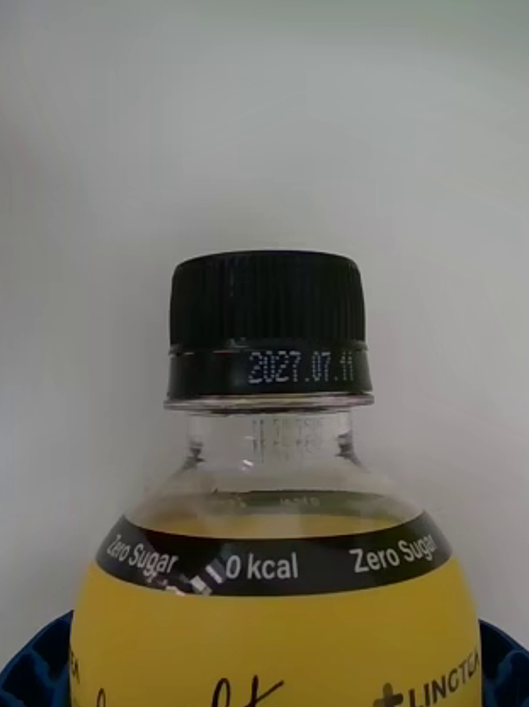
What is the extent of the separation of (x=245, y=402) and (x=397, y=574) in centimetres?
3.4

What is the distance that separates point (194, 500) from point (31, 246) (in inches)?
3.21

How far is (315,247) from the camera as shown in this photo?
0.558ft

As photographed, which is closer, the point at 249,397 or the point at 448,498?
the point at 249,397

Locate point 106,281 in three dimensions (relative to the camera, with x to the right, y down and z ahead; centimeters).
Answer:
(-3.7, -1.6, 15.7)

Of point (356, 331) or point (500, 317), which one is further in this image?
point (500, 317)

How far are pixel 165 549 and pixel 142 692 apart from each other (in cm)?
1.9

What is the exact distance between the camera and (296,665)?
85 mm

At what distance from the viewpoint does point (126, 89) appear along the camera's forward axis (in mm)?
164

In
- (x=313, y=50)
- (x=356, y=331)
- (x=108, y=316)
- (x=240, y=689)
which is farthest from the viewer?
(x=313, y=50)

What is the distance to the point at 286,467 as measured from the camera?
4.18 inches

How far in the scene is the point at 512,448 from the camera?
0.18m

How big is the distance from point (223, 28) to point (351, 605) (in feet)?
0.47

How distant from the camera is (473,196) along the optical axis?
0.18 meters

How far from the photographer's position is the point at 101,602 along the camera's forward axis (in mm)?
98

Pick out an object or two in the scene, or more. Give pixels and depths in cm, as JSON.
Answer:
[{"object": "yellow-labelled bottle", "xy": [274, 666], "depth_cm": 8.5}]

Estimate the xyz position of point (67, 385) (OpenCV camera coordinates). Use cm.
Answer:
(-4.5, 0.8, 15.2)

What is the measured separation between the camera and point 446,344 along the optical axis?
0.17m
